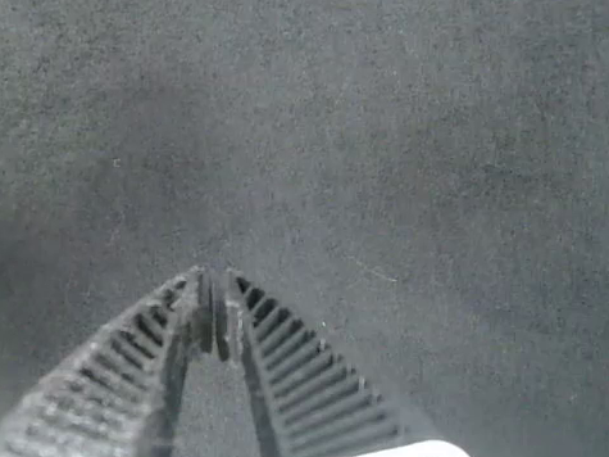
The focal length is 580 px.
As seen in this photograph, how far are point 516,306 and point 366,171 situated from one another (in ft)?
0.223

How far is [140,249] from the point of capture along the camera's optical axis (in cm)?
19.6

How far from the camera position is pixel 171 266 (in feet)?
0.645

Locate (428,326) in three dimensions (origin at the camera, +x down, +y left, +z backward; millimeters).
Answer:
(33, -42, -203)

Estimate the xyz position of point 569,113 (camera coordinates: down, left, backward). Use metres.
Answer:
(-0.040, -0.091, -0.208)

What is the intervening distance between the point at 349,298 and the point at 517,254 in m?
0.059

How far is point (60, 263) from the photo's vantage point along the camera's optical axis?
0.193m

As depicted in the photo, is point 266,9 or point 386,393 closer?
point 386,393

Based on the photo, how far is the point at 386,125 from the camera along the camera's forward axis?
20.3cm

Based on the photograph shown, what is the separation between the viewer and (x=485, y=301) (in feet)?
0.673

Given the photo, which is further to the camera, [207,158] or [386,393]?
[207,158]

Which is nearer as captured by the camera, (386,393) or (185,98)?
(386,393)

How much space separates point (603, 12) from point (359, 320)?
136mm

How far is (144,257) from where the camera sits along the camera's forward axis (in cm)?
19.6

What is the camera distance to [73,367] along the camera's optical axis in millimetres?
92

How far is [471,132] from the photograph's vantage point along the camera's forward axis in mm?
206

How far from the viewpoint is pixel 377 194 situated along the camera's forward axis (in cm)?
20.3

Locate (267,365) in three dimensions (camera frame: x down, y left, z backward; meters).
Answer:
(0.023, 0.006, -0.101)

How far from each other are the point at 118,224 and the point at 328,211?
7.2cm

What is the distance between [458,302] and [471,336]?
0.012 metres
